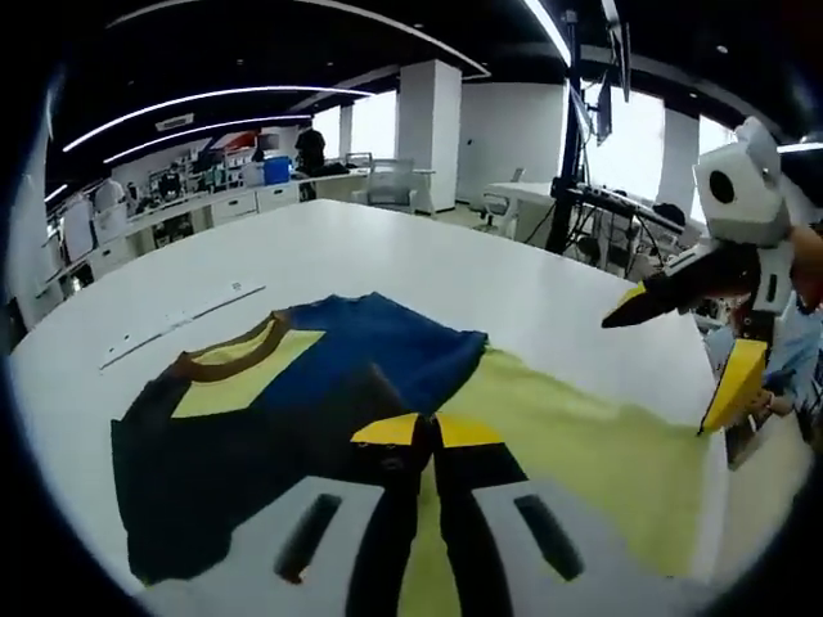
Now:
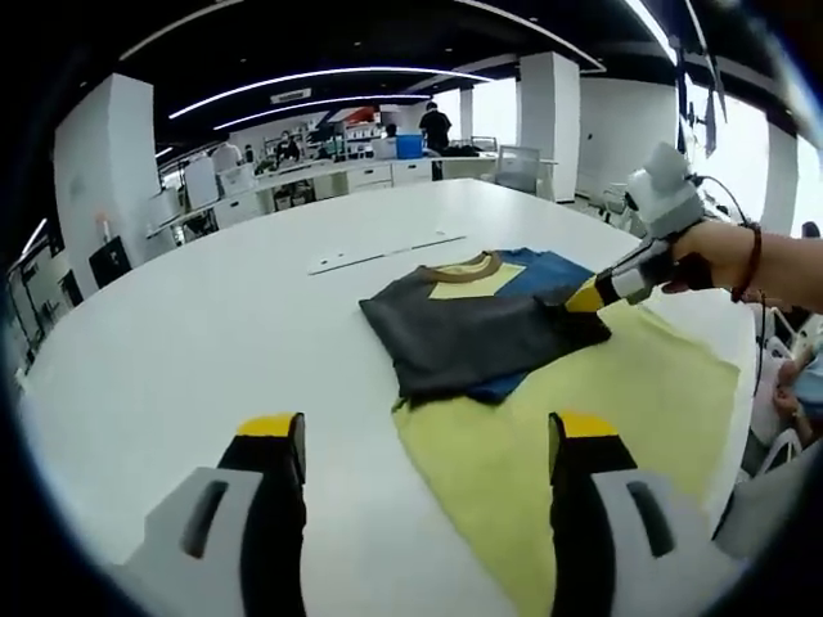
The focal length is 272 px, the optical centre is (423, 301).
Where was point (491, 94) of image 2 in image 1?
[371, 108]
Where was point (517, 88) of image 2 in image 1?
[397, 99]
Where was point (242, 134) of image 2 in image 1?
[131, 166]
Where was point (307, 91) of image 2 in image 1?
[190, 117]
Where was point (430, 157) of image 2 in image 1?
[298, 179]
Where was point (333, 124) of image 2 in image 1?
[214, 151]
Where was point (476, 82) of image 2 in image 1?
[357, 98]
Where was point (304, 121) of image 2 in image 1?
[188, 149]
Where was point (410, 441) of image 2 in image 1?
out of view
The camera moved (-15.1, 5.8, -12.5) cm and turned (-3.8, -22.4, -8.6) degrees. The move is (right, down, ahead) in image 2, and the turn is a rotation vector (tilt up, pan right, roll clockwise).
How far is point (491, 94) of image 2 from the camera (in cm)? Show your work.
Match in image 1: (371, 108)
Lens distortion: too large to triangulate
Depth by eye ≈ 454.9 cm
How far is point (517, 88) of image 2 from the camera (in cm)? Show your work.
Match in image 1: (397, 99)
Lens distortion: too large to triangulate
Depth by eye ≈ 389.3 cm
